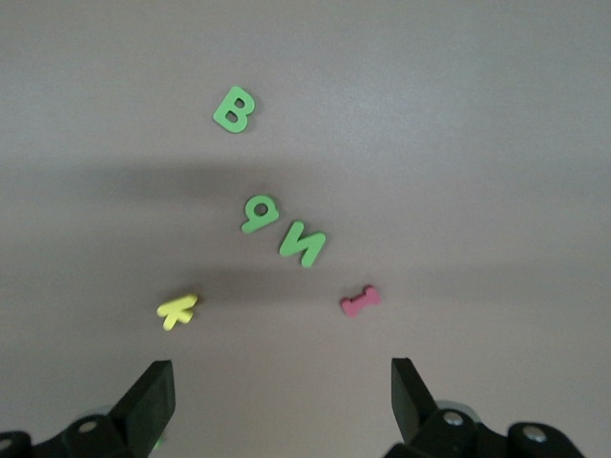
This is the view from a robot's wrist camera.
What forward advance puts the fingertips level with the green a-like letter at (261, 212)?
roughly 5.9 inches
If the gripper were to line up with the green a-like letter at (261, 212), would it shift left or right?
left
